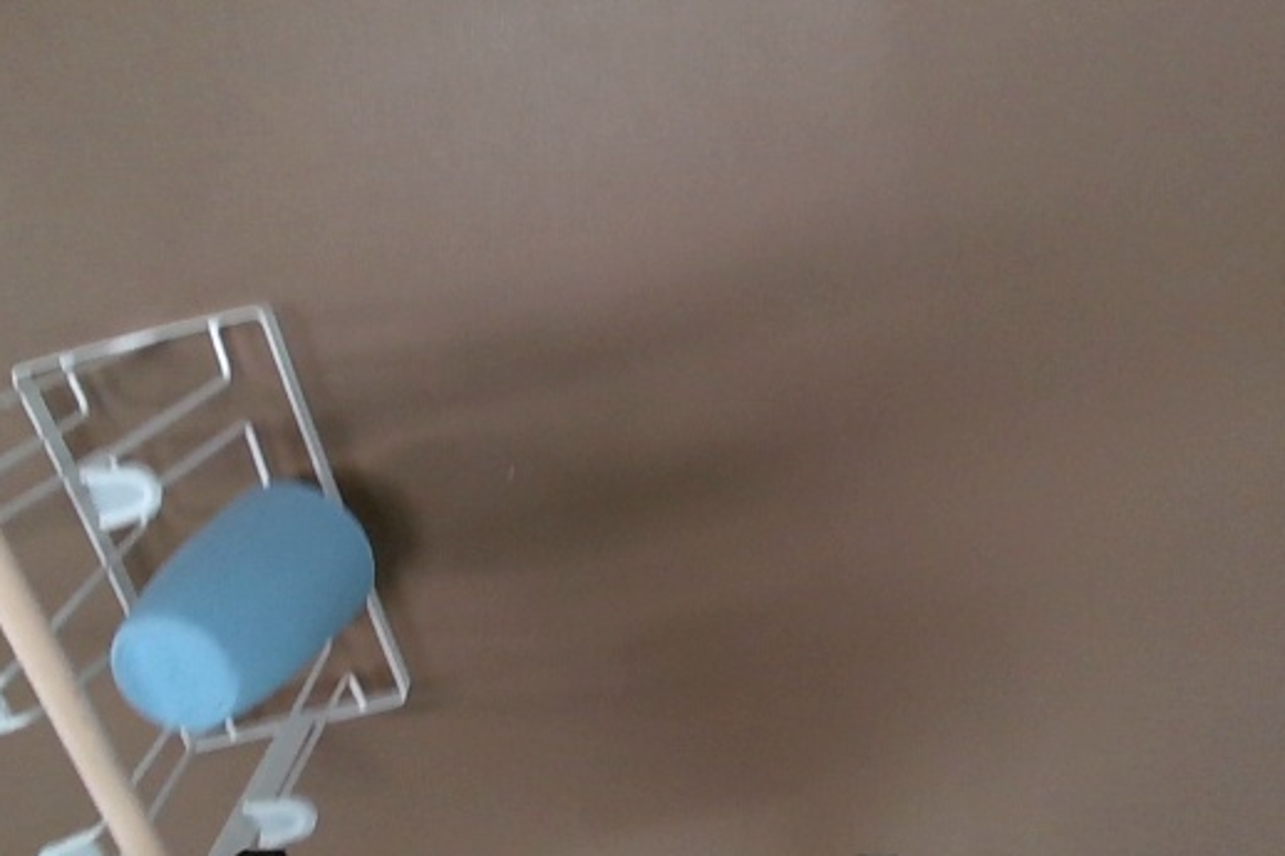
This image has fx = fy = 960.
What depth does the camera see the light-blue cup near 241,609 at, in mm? ~376 millimeters
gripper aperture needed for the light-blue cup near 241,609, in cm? ~7.2 centimeters
